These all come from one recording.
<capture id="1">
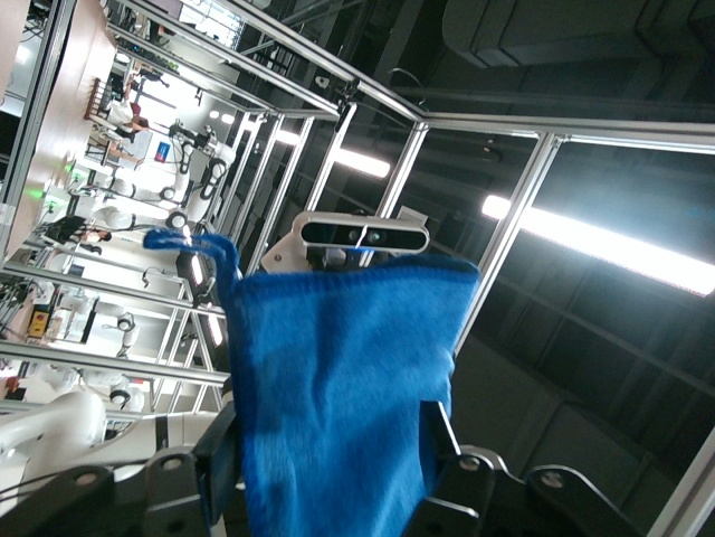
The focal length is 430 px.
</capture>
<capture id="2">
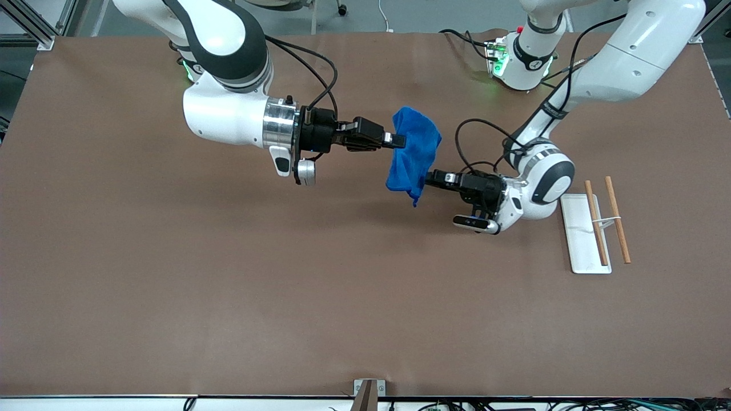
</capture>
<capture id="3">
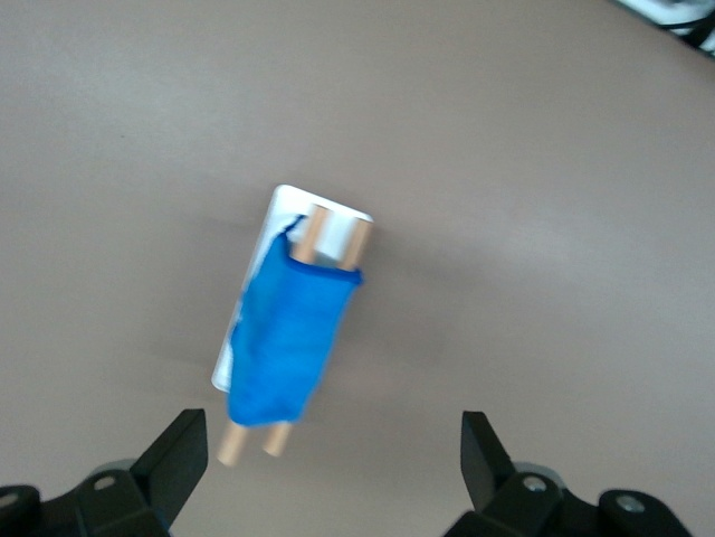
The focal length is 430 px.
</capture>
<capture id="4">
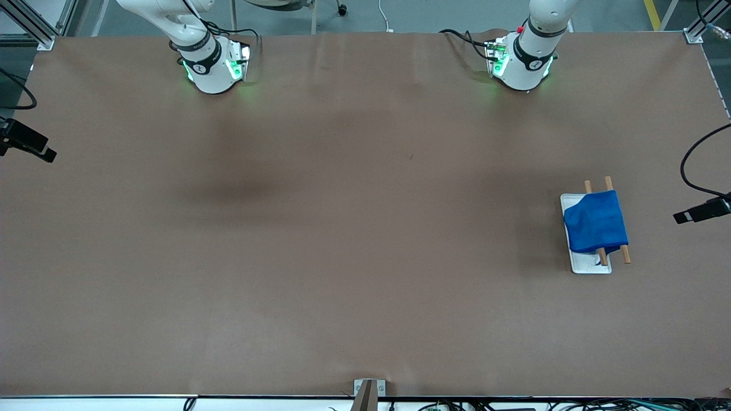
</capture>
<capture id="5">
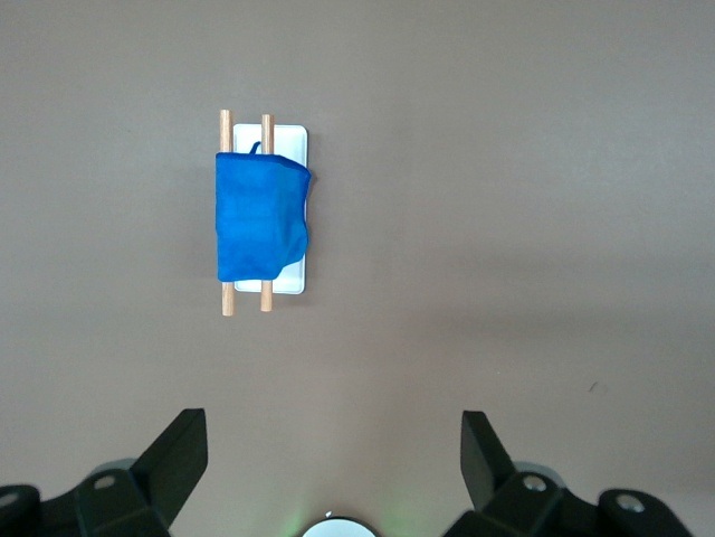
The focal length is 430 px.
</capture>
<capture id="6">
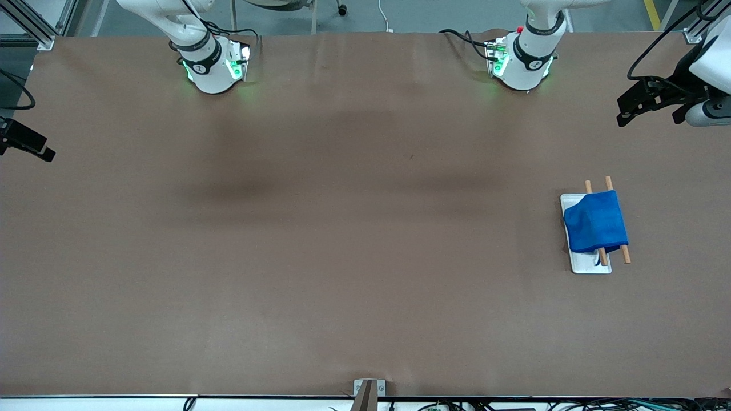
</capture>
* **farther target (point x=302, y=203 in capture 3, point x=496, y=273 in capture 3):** Point x=496, y=273 in capture 3.
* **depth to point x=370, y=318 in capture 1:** 0.150 metres.
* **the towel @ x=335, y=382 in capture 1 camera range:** 0.146 metres.
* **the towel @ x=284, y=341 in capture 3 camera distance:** 0.357 metres.
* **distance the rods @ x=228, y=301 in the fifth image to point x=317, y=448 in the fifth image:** 0.309 metres.
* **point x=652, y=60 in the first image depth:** 2.198 metres.
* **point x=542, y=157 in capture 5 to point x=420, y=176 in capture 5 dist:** 0.172 metres.
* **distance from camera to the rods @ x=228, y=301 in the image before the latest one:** 0.538 metres.
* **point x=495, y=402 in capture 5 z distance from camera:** 0.670 metres.
